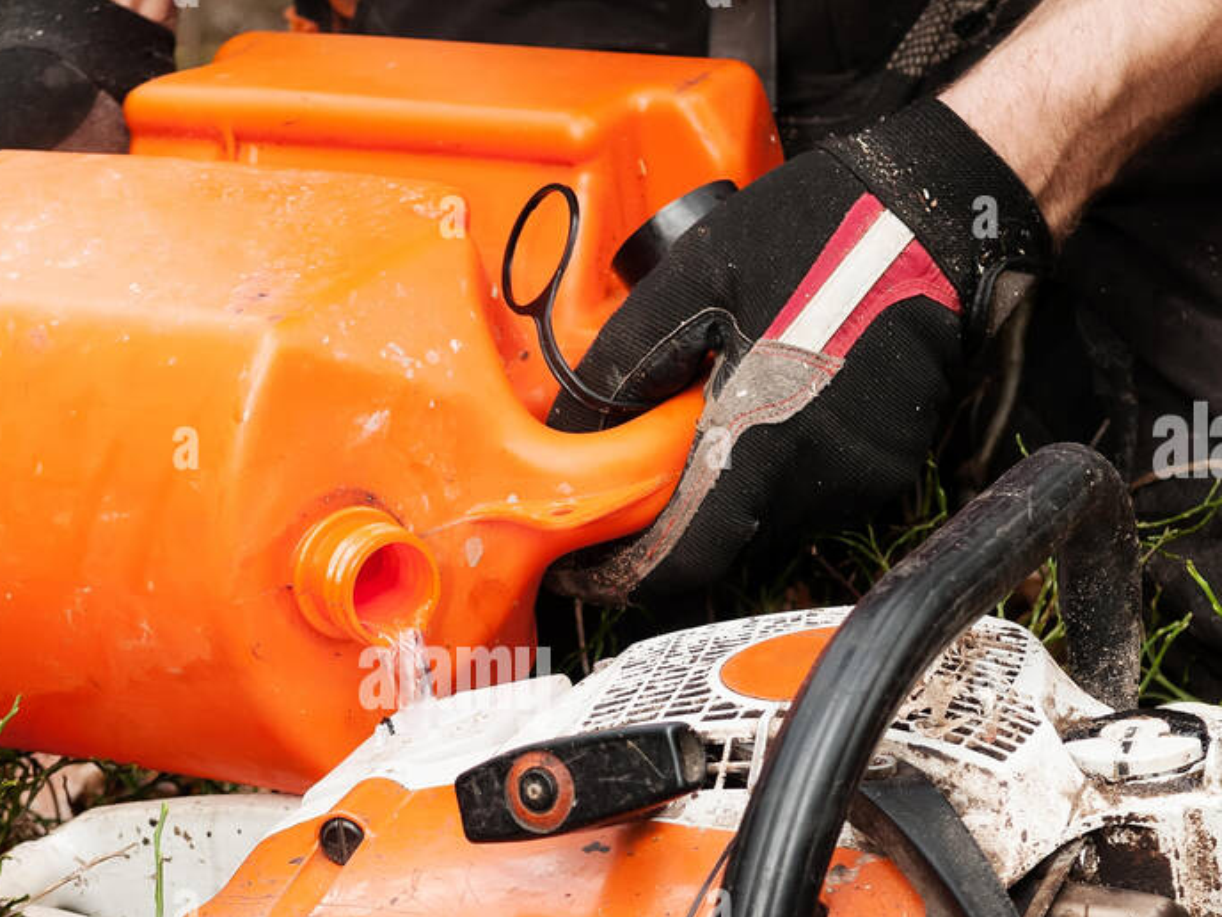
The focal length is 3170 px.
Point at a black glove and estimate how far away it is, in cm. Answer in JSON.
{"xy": [809, 340], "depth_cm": 94.8}
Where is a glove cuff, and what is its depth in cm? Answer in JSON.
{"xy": [951, 196], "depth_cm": 97.2}
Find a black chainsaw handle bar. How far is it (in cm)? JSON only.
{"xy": [814, 825], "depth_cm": 74.8}
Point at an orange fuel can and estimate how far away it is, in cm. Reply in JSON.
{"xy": [214, 398], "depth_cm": 88.0}
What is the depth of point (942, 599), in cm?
76.9
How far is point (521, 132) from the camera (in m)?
0.980
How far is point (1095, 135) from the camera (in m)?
1.012
